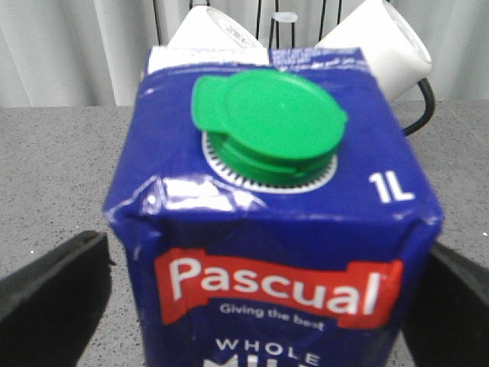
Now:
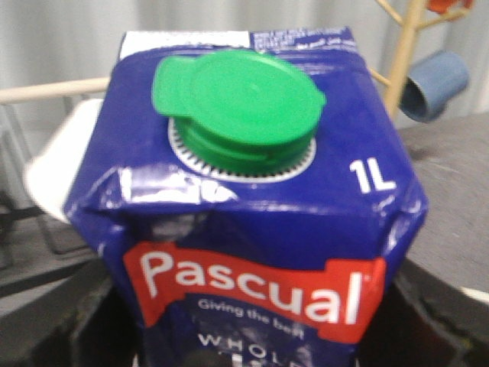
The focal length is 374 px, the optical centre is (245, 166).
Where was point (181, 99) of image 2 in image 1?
moved
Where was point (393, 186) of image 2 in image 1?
moved
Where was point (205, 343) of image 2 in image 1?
moved
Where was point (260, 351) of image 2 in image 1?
moved
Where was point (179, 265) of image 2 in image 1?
moved
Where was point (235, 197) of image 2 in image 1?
moved
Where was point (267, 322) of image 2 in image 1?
moved
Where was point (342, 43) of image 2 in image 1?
moved
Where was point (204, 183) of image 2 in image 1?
moved
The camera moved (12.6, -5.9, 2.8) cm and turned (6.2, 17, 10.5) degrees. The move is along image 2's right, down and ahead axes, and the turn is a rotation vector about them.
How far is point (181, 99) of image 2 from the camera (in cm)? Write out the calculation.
In image 1: it moved, so can't triangulate
Depth by eye ~ 6.4 cm
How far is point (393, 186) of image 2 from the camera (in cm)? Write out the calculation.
In image 1: it moved, so can't triangulate
Depth by eye ~ 6.3 cm
